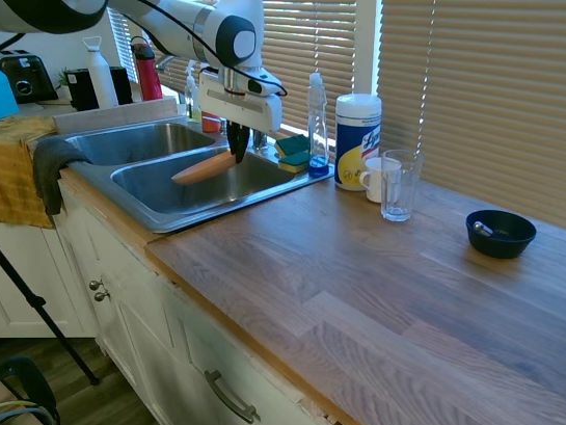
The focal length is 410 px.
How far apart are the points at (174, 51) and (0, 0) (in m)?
0.42
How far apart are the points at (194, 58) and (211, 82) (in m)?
0.13
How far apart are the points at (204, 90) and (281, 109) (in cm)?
18.1
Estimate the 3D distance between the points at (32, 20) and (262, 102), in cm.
50.0
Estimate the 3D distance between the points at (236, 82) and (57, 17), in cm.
48.3
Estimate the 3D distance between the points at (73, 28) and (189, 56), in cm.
39.2
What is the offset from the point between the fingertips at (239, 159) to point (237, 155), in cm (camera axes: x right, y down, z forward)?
-0.1, -0.6, -1.7
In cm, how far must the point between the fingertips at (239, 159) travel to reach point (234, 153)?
2.1
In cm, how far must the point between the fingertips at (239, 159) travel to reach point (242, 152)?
2.4
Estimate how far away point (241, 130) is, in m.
0.90
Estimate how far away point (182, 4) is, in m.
0.69
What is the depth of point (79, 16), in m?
0.36
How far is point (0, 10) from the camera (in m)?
0.35
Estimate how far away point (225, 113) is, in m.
0.88
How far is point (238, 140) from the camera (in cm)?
91.2
